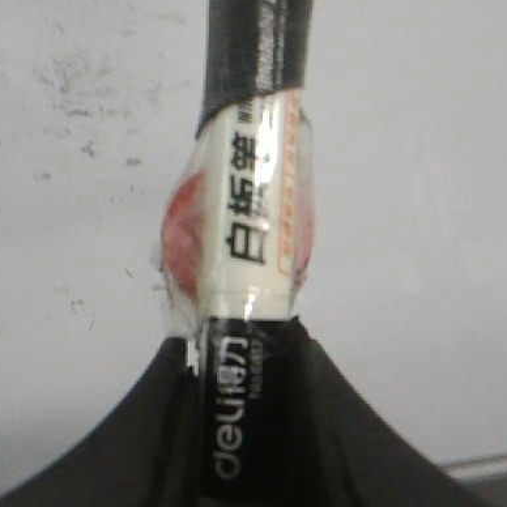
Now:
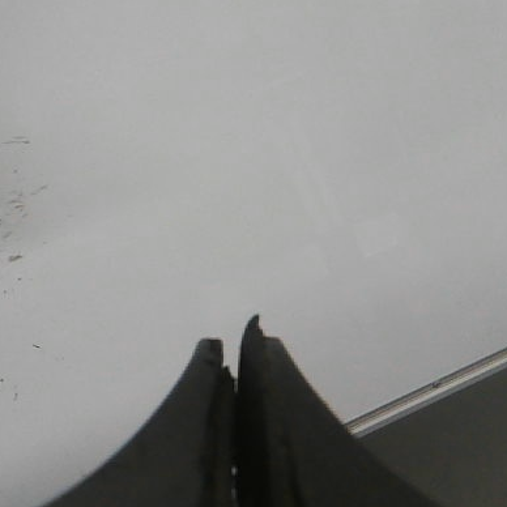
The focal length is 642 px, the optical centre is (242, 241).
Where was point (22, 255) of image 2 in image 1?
[142, 161]
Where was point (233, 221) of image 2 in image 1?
[394, 182]
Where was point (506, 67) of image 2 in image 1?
out of view
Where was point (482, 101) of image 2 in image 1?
out of view
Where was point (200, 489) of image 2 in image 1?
on the gripper
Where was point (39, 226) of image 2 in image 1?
[170, 130]
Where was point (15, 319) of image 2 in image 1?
[114, 234]
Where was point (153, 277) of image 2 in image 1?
hidden
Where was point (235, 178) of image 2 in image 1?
[413, 129]
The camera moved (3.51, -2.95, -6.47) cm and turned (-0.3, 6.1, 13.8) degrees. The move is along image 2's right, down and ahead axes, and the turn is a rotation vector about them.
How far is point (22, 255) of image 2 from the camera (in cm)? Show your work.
In image 1: (142, 161)
Lens distortion: small
Without the rotation = (142, 161) rotated by (0.3, -6.1, -13.8) degrees = (54, 191)
Disparity in y = 191 − 255 = -64 px
Pixels from centre = 191 − 241 = -50 px
Depth = (focal length × move down − pixels from centre × move ahead) ÷ disparity = (642 × (-2.95) − (-50) × (-6.47)) ÷ (-64) = (-1893.9 − 323.5) ÷ (-64) = -2217.4 ÷ (-64) = 34.6 cm
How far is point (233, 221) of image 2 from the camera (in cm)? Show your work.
In image 1: (394, 182)
Lens distortion: small
Without the rotation = (394, 182) rotated by (0.3, -6.1, -13.8) degrees = (306, 154)
Disparity in x = 306 − 233 = 73 px
Pixels from centre = 306 − 242 = 64 px
Depth = (focal length × move right − pixels from centre × move ahead) ÷ disparity = (642 × 3.51 − 64 × (-6.47)) ÷ 73 = (2253.42 − (-414.08)) ÷ 73 = 2667.5 ÷ 73 = 36.5 cm
